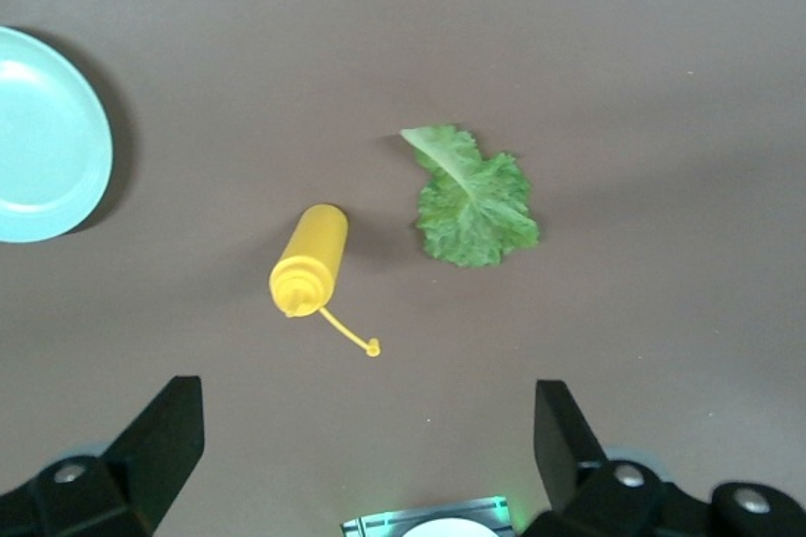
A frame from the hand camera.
Q1. Find the left/right offset of the green lettuce leaf relative to the tips of the gripper. Report lengths in millimeters. Roughly is fine.
A1. 75 millimetres right

Q2. Relative to the gripper, how far over to the left or right is the yellow squeeze bottle (millimeters)? Roughly is fine.
A2. 67 millimetres left

Q3. How far off is the green lettuce leaf from whoever took this picture (millimeters)? Roughly is fine.
A3. 545 millimetres

